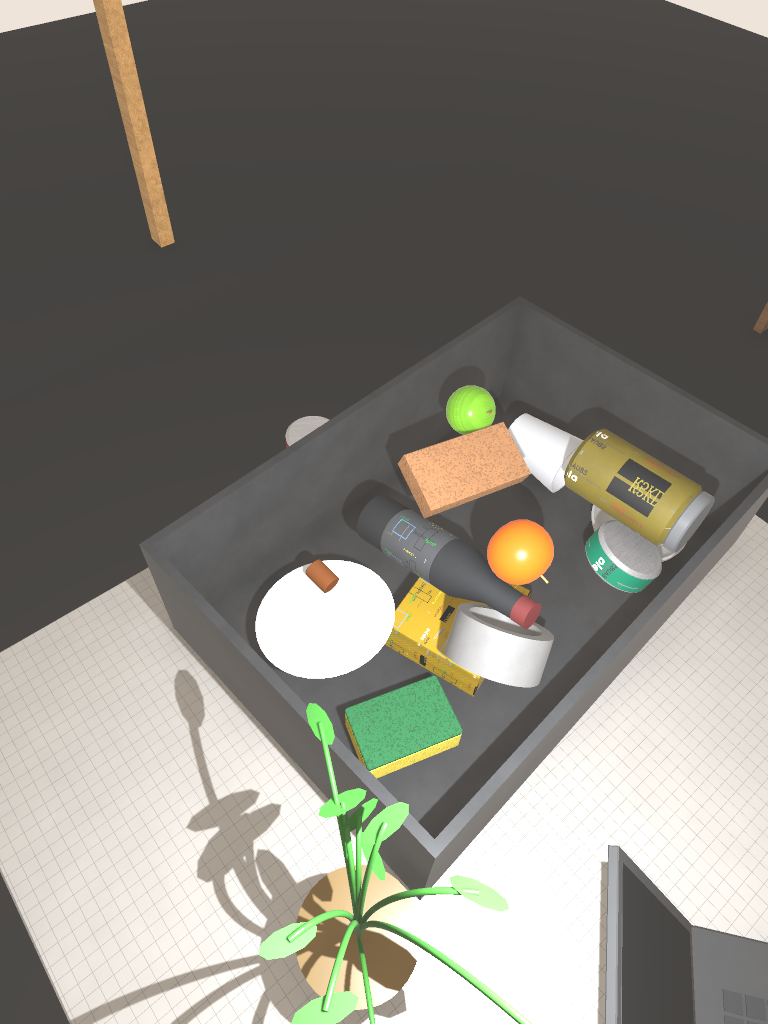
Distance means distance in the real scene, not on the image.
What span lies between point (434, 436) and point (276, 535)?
28.6 cm

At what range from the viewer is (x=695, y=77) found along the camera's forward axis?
3882 millimetres

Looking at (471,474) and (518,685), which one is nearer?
(518,685)

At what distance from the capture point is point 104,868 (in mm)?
688

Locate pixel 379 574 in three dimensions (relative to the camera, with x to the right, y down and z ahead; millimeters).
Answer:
(-6, 78, 897)

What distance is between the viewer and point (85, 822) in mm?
713

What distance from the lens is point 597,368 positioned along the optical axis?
0.940 meters

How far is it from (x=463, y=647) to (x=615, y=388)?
43.8 cm

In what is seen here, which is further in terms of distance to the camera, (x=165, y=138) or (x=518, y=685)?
(x=165, y=138)

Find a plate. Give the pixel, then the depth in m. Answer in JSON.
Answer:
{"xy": [325, 621], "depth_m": 0.823}

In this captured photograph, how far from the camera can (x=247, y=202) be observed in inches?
117.32

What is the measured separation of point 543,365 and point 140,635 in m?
0.637

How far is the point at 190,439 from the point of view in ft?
7.074

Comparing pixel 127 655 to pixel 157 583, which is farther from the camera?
pixel 127 655

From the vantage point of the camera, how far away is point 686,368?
241.8 centimetres

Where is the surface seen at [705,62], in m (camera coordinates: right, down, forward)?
(1.788, -2.500, 4.011)

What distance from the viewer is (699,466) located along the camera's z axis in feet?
2.978

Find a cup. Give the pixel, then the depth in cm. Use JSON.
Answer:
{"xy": [544, 449], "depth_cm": 94.3}

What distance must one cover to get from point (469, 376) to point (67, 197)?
2.669 metres
